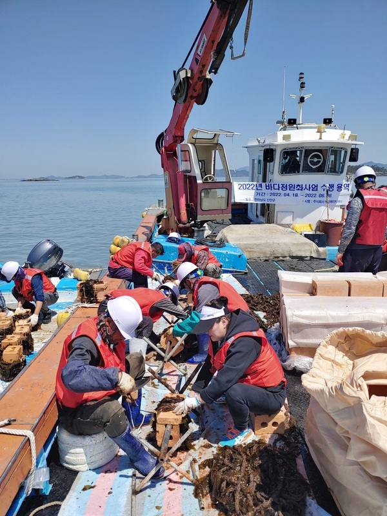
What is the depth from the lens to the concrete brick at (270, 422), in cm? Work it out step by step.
Edges: (251, 422), (285, 422)
Real span across the line of sight ≈ 25.2 cm
Span in pixels = 285 − 251 = 34 px
Focal length ≈ 360 px
Distance = focal length × real span ÷ span in pixels = 360 × 25.2 ÷ 34 = 266.8 cm
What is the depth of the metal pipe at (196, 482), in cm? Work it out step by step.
Edges: (192, 459), (201, 509)
Real span across the line of sight ≈ 32.3 cm
Span in pixels = √((201 − 192)² + (509 − 459)²) = 51 px
Distance = focal length × real span ÷ span in pixels = 360 × 32.3 ÷ 51 = 228.0 cm
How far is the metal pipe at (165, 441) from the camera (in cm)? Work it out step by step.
Edges: (168, 424), (161, 462)
Real span across the line of sight ≈ 26.0 cm
Span in pixels = √((168 − 161)² + (462 − 424)²) = 39 px
Distance = focal length × real span ÷ span in pixels = 360 × 26.0 ÷ 39 = 240.0 cm
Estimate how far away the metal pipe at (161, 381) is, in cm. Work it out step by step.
Edges: (148, 368), (175, 392)
Real span across the line of sight ≈ 32.9 cm
Span in pixels = √((175 − 148)² + (392 − 368)²) = 36 px
Distance = focal length × real span ÷ span in pixels = 360 × 32.9 ÷ 36 = 329.0 cm
